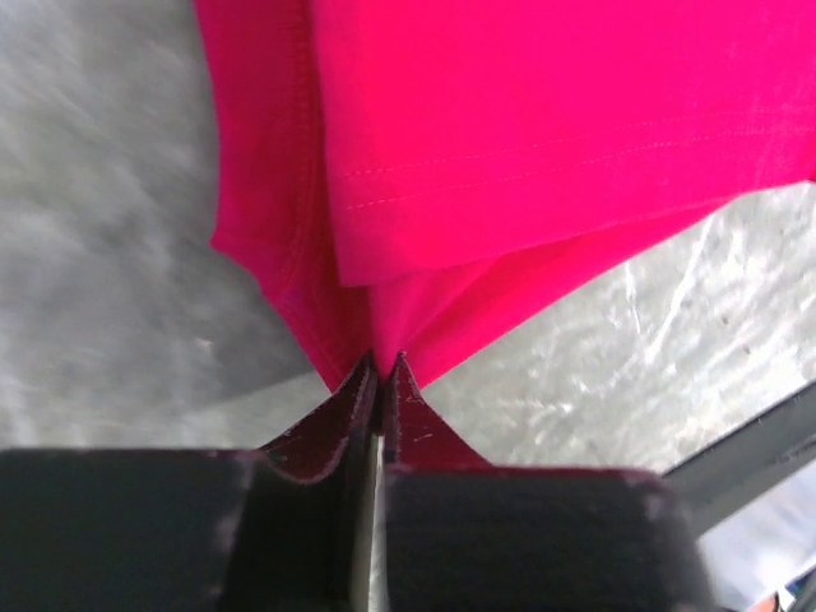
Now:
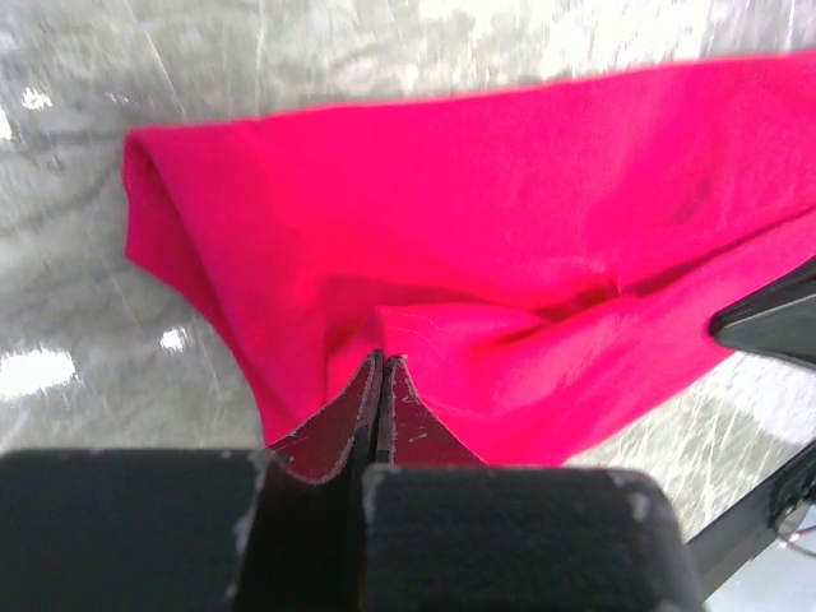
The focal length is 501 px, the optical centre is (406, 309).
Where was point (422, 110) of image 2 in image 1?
out of view
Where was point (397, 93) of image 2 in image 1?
out of view
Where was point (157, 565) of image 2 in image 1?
on the gripper
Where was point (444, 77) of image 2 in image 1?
out of view
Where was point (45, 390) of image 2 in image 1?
out of view
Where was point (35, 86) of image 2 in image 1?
out of view
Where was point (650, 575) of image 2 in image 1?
on the gripper
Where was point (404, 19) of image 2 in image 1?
out of view
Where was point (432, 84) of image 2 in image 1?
out of view
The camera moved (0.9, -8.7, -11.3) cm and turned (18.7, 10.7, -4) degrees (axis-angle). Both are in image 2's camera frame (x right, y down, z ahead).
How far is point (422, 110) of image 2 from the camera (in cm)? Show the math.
Same point in image 1: out of view, so can't triangulate
Estimated depth ≈ 20.8 cm
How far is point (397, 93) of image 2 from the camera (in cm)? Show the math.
Same point in image 1: out of view, so can't triangulate
Estimated depth ≈ 20.2 cm
